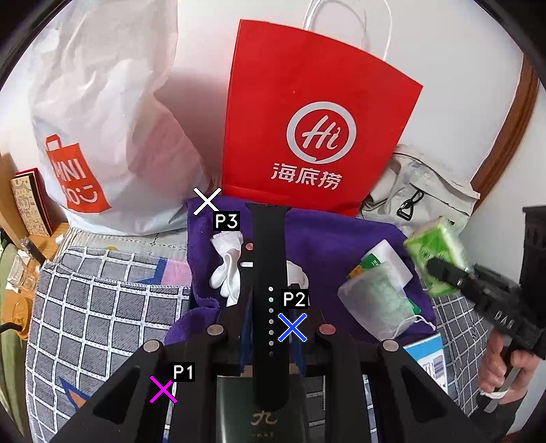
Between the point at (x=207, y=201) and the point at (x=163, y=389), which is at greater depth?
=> Of the point at (x=207, y=201) and the point at (x=163, y=389), the one with the larger depth is the point at (x=207, y=201).
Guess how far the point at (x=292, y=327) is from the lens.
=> By my estimate, the point at (x=292, y=327) is 0.094 metres from the camera.
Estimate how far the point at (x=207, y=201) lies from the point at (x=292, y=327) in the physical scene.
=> The estimated distance from the point at (x=207, y=201) to the point at (x=292, y=327) is 0.214 metres.
